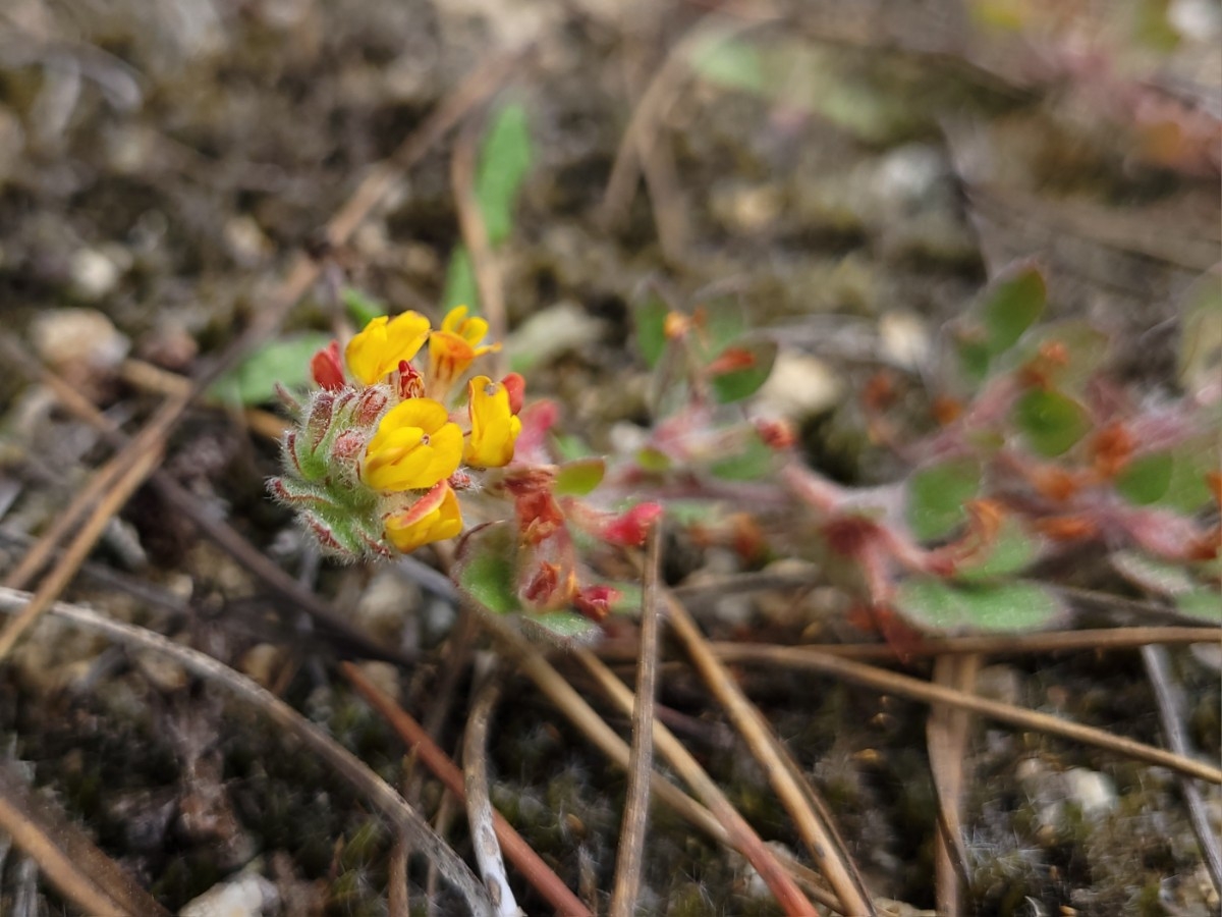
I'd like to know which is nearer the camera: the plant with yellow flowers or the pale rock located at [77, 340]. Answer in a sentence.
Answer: Depth-wise, of the plant with yellow flowers and the pale rock located at [77, 340], the nearer is the plant with yellow flowers.
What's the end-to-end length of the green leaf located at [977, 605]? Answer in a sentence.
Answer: Along its longest axis, the green leaf located at [977, 605] measures 11 millimetres.
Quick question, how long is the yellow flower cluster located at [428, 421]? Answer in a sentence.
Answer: The longest visible dimension of the yellow flower cluster located at [428, 421] is 14 millimetres.
